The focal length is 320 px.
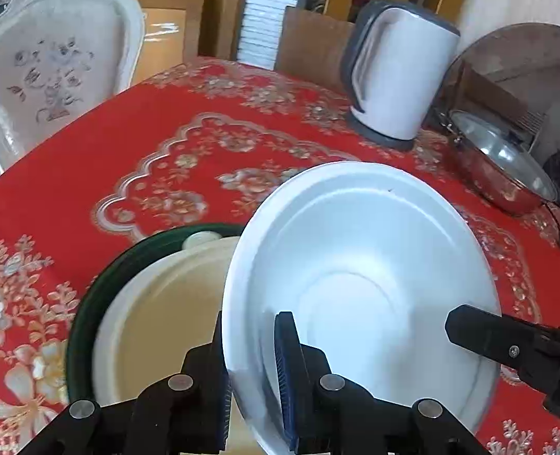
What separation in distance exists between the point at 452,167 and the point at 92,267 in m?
0.595

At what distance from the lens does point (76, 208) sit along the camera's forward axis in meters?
0.284

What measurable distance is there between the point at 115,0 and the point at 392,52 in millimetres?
623

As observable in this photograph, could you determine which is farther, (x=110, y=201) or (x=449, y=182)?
(x=449, y=182)

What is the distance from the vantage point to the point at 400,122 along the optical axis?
49.7 centimetres

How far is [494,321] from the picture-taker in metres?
0.115

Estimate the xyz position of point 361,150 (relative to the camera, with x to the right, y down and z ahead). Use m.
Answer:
(0.130, -0.122, 0.487)

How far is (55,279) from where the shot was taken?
224mm

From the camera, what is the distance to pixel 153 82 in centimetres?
52.8

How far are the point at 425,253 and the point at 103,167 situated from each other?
34.5cm

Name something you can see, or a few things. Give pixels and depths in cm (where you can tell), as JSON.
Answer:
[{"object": "ornate white chair", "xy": [47, 66], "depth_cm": 52.3}, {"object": "white electric kettle", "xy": [401, 71], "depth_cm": 43.7}, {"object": "white plate", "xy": [361, 280], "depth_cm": 15.2}, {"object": "lid", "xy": [499, 165]}, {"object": "red floral tablecloth", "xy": [132, 149], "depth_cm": 36.8}]

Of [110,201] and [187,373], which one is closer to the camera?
[187,373]

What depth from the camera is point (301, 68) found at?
98.7 cm

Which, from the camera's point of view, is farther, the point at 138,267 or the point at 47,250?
the point at 47,250

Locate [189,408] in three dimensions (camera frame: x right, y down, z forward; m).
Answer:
(-0.022, 0.045, 0.068)

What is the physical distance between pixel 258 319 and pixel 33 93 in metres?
0.774

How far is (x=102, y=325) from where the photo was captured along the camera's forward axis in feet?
0.429

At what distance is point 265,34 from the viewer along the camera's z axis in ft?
3.208
